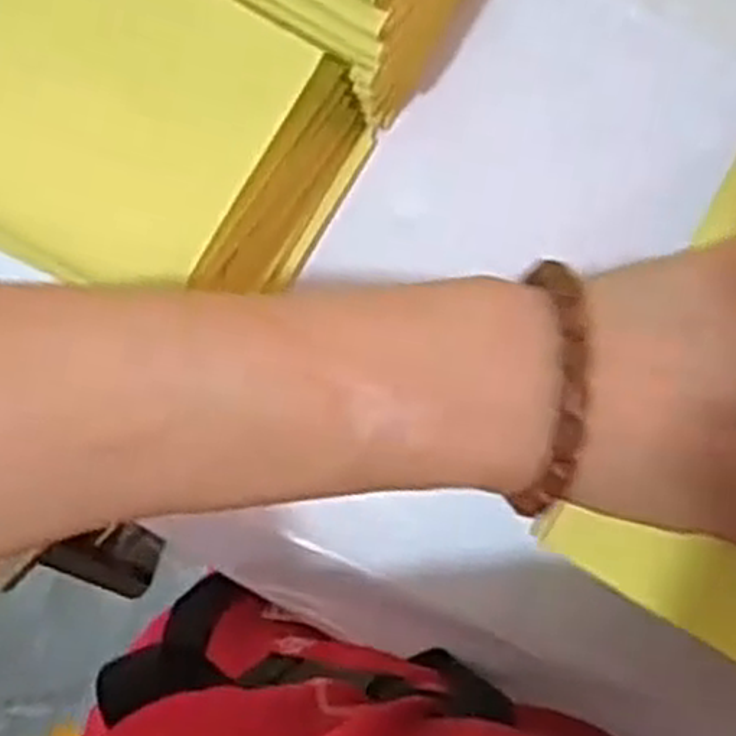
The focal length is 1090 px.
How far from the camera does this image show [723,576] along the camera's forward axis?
31.2 cm

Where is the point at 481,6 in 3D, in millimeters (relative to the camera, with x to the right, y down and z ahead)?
(50, -157, 471)

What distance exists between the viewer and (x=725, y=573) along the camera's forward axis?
0.312 m

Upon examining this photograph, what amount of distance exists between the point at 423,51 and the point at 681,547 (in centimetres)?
24.6

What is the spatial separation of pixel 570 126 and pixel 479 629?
0.217 m

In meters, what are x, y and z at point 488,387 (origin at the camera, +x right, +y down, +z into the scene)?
(0.028, 0.004, 0.248)

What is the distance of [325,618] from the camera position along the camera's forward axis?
0.458 metres

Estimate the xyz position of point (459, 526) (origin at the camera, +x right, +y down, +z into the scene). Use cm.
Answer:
(3.9, 6.5, 44.9)

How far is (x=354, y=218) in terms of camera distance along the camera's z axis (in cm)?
47.3

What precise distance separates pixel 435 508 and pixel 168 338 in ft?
0.752

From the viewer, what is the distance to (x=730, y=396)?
255 mm

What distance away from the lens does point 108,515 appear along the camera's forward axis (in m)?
0.245

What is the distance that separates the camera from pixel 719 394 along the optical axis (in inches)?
10.06

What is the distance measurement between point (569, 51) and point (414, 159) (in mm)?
82

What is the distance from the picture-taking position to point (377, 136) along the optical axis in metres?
0.471

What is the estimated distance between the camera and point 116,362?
0.243 m

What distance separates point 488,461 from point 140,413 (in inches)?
3.03

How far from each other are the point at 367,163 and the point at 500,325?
23.8 cm
